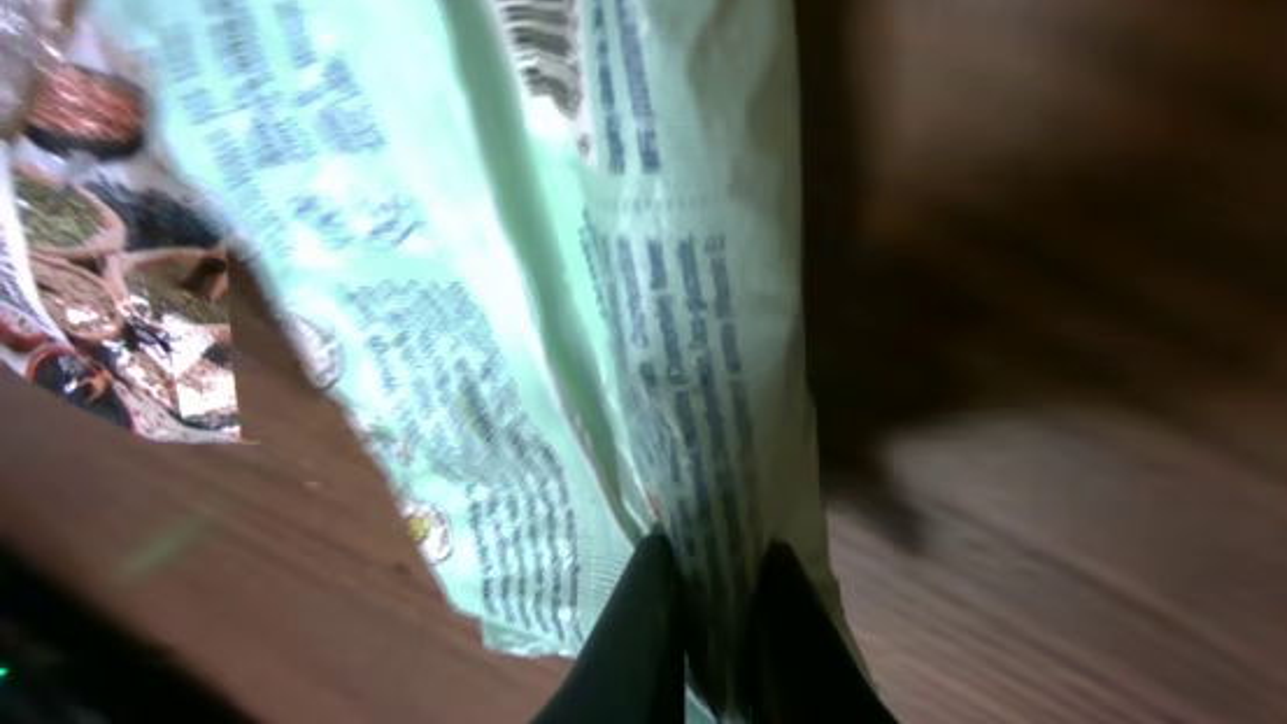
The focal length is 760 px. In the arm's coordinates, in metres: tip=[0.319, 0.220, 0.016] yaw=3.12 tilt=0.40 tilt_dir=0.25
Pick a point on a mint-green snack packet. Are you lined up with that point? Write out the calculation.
Mint-green snack packet: pixel (473, 68)
Going straight down, the gripper lands at: (736, 578)
Offset right in the image ≈ -0.036 m
Offset up in the image ≈ 0.057 m
Image right, in the arm's axes = (cos(yaw), sin(yaw)) = (cos(3.12), sin(3.12)) = (-1.000, 0.022)
Image up, in the arm's axes = (-sin(yaw), cos(yaw)) = (-0.022, -1.000)
Move = offset right × image right + offset up × image up = -0.036 × (-1.000, 0.022) + 0.057 × (-0.022, -1.000) = (0.035, -0.058) m
New position = tip + move = (0.319, 0.220) + (0.035, -0.058) = (0.354, 0.162) m
Distance to move = √(0.035² + (-0.058)²) = 0.068 m
Lined up (within 0.02 m)? 0.068 ≥ 0.02, so no
